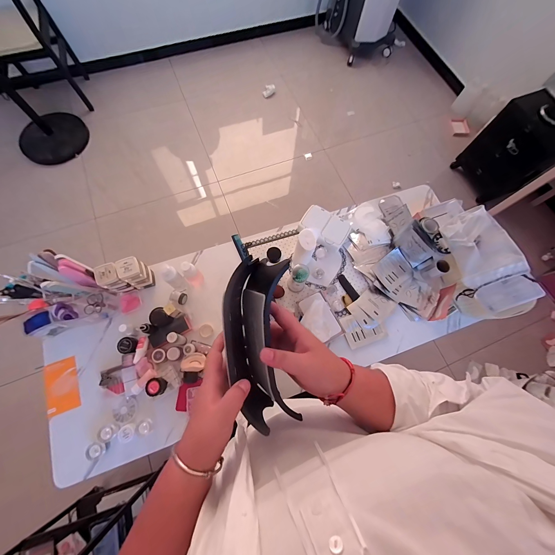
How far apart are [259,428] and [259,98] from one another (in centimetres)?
259.5

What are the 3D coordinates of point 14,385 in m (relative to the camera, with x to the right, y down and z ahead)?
(-1.372, 0.561, 1.318)

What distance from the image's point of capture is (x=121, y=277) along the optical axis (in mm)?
584

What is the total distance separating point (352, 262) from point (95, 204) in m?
1.688

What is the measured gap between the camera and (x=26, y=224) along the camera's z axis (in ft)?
5.277

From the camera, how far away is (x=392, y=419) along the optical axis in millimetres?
326

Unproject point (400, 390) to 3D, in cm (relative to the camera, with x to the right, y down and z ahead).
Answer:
(16.2, 15.0, 33.4)

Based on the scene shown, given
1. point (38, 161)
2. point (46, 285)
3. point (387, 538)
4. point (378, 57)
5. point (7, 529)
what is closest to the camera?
point (387, 538)

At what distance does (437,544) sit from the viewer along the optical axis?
0.174 meters

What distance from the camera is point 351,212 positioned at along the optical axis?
77.7 cm

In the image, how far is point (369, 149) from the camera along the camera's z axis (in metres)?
1.775

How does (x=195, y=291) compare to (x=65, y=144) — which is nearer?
(x=195, y=291)

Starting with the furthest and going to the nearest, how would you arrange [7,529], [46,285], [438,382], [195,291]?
[7,529] → [195,291] → [46,285] → [438,382]

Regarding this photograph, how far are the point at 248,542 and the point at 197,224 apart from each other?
5.483ft

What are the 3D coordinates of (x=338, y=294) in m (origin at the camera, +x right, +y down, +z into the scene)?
(0.169, 0.048, 0.699)

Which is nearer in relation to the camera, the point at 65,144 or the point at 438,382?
the point at 438,382

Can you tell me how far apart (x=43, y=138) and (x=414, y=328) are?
2369mm

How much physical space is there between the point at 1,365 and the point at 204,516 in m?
1.785

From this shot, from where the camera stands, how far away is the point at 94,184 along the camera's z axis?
5.703 ft

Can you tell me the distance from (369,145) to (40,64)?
7.748 feet

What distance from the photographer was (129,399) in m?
0.595

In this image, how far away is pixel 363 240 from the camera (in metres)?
0.735

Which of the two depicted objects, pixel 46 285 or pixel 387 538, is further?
pixel 46 285
